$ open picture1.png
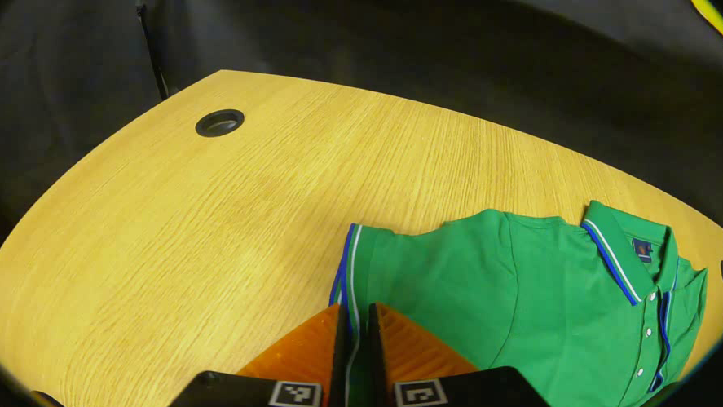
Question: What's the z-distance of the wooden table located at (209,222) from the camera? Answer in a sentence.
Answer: The wooden table located at (209,222) is at a depth of 167 mm.

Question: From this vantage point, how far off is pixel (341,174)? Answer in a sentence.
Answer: The z-distance from the camera to pixel (341,174) is 204 mm.

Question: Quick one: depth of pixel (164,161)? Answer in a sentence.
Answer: Seen from the camera, pixel (164,161) lies at a depth of 204 mm.

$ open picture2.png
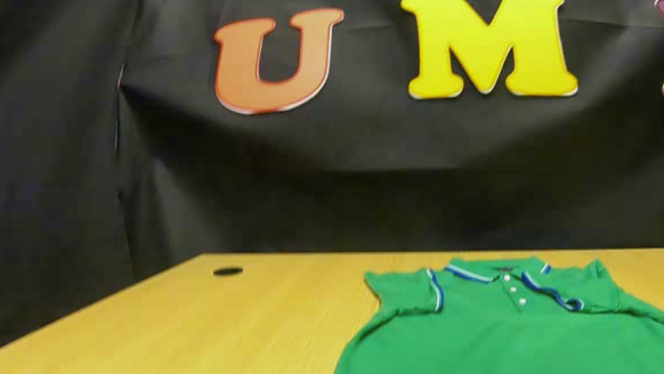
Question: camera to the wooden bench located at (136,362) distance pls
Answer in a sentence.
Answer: From the viewpoint of this photo, the wooden bench located at (136,362) is 293 mm away.

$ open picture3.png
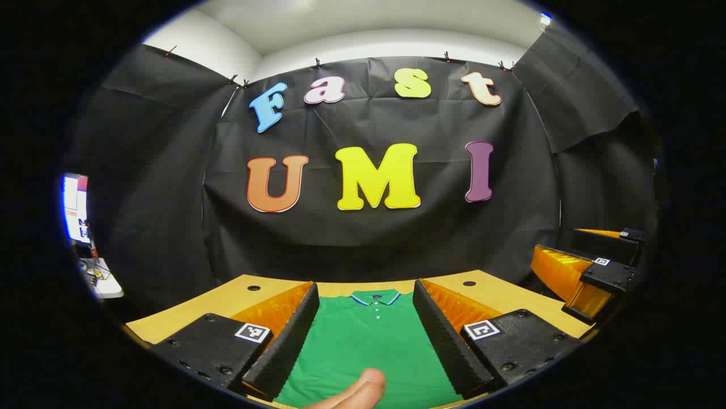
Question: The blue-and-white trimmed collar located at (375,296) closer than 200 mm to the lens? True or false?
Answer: False

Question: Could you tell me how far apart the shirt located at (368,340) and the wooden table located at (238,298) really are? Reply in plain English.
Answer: Straight-line distance, the shirt located at (368,340) to the wooden table located at (238,298): 435 mm.

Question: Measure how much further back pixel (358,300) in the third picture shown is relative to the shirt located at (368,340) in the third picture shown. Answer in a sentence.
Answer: Relative to the camera, pixel (358,300) in the third picture shown is deeper than the shirt located at (368,340) in the third picture shown by 200 mm.

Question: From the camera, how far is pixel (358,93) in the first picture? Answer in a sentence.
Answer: In camera coordinates, pixel (358,93) in the first picture has a depth of 300 mm.

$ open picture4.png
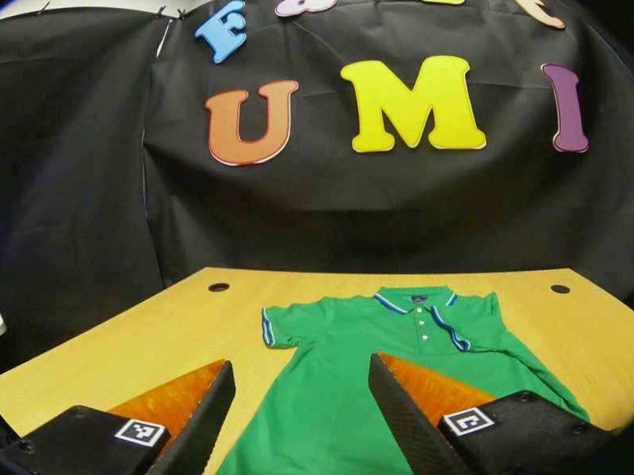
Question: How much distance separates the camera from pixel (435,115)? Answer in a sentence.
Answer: In this image, the depth of pixel (435,115) is roughly 515 mm.

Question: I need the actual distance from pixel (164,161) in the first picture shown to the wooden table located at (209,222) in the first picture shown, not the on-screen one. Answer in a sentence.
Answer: The real-world distance between pixel (164,161) in the first picture shown and the wooden table located at (209,222) in the first picture shown is approximately 113 mm.

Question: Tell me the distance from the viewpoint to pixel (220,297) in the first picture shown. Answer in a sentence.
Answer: Pixel (220,297) in the first picture shown has a depth from the camera of 133 mm.

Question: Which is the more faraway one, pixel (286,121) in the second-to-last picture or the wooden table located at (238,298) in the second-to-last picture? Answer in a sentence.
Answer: Between pixel (286,121) in the second-to-last picture and the wooden table located at (238,298) in the second-to-last picture, the more distant from the lens is pixel (286,121) in the second-to-last picture.

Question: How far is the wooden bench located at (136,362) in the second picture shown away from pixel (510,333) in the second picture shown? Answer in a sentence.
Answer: The distance from the wooden bench located at (136,362) in the second picture shown to pixel (510,333) in the second picture shown is 383 mm.

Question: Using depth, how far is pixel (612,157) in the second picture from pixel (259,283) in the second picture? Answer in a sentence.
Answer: The estimated distance from pixel (259,283) in the second picture to pixel (612,157) in the second picture is 737 mm.

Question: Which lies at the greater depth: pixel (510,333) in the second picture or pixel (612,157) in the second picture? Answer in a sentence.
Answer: Given pixel (510,333) in the second picture and pixel (612,157) in the second picture, the farther one from the lens is pixel (612,157) in the second picture.

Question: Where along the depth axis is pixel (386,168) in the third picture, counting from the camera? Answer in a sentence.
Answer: In camera coordinates, pixel (386,168) in the third picture has a depth of 724 mm.

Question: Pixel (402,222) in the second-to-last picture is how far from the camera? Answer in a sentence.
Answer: Seen from the camera, pixel (402,222) in the second-to-last picture lies at a depth of 716 mm.

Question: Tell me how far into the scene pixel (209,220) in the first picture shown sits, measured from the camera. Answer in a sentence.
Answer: From where the picture was taken, pixel (209,220) in the first picture shown is about 167 mm away.

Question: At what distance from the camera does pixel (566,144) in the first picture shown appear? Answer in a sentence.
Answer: The z-distance from the camera to pixel (566,144) in the first picture shown is 265 mm.

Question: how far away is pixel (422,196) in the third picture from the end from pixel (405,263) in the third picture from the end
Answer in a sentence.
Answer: From pixel (405,263) in the third picture from the end to pixel (422,196) in the third picture from the end it is 186 mm.

